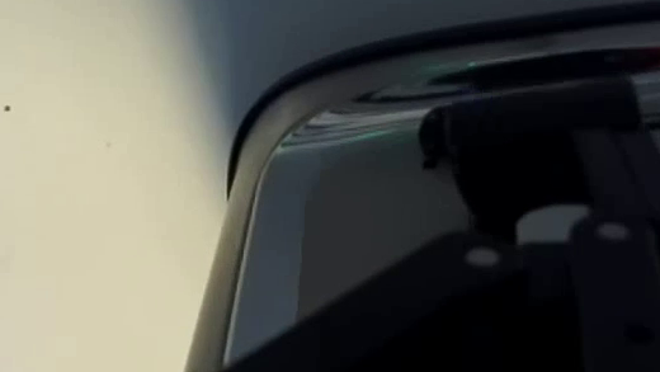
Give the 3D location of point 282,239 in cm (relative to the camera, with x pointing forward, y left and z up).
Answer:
(19.2, 0.9, -1.0)

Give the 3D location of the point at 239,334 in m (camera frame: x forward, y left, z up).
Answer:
(0.178, 0.016, -0.027)

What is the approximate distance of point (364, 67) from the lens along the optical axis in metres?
0.229

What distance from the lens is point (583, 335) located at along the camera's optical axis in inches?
3.86

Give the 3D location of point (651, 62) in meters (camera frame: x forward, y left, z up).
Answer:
(0.201, -0.072, 0.027)

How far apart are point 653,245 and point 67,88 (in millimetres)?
190

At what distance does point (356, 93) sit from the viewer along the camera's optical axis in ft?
0.717

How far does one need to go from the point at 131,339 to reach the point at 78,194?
59 millimetres

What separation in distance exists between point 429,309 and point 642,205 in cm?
4.4

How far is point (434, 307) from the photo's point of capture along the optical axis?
0.110 meters

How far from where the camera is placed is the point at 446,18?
0.237 metres

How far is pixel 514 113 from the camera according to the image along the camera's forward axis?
0.177 m

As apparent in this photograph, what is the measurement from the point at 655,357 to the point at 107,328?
0.253 m

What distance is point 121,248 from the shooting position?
300 millimetres

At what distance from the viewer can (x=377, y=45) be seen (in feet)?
0.787

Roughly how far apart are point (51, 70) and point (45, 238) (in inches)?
2.39

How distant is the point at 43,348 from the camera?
1.085 ft
